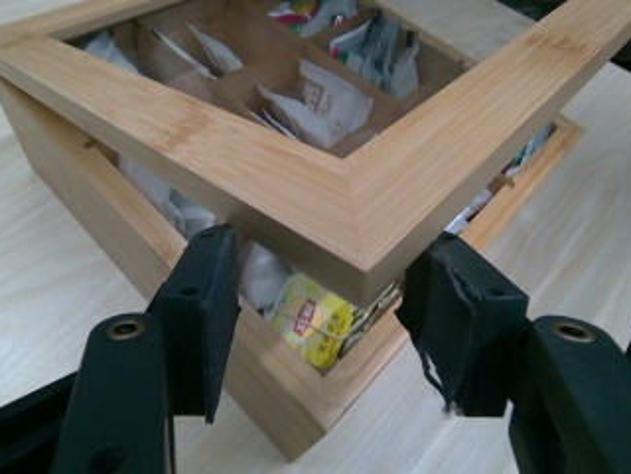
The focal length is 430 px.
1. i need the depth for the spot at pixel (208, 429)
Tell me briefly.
The spot at pixel (208, 429) appears at a camera distance of 7.6 in.
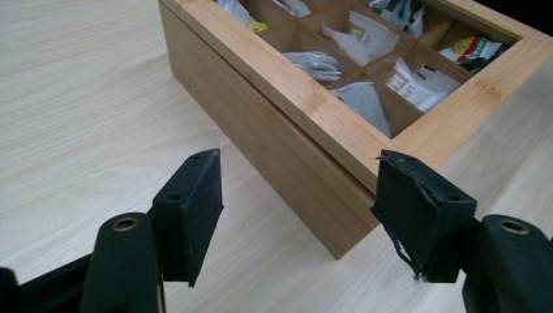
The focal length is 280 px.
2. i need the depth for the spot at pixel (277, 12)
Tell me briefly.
The spot at pixel (277, 12) appears at a camera distance of 9.3 in.
